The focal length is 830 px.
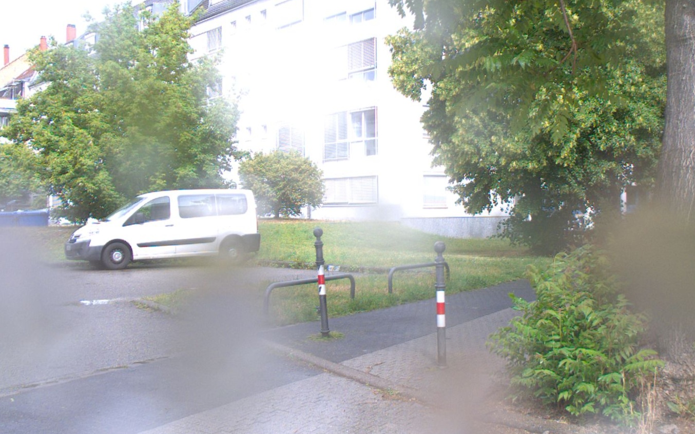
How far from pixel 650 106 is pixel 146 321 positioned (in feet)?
52.3

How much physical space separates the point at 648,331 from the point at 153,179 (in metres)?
25.0

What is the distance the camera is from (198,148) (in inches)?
1134

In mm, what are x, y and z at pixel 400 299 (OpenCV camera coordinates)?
(770, 1143, 12064)

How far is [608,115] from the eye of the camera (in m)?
20.3

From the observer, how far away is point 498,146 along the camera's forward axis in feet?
66.0

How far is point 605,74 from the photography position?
647cm

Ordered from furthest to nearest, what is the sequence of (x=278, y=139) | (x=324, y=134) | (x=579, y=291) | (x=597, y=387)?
(x=278, y=139), (x=324, y=134), (x=579, y=291), (x=597, y=387)

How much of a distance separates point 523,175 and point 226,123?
39.5ft

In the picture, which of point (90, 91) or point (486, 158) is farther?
point (90, 91)

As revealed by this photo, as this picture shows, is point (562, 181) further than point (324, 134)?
No

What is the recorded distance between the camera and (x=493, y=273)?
16230mm

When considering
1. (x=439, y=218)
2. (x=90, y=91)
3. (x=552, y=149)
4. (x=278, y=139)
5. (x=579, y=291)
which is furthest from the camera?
(x=278, y=139)

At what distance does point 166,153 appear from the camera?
93.1ft

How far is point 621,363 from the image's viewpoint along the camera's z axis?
510cm

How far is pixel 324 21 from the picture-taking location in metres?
42.1

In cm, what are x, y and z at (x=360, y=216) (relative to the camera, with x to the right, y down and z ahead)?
(64, -1, 3973)

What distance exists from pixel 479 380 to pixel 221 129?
22.6 metres

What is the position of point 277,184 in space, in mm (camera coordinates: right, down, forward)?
(-3092, -1379, 37010)

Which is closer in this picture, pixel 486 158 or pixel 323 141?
pixel 486 158

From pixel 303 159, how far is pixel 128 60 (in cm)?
1001

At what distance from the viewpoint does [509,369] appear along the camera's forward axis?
263 inches

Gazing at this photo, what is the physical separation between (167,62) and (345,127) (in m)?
13.0
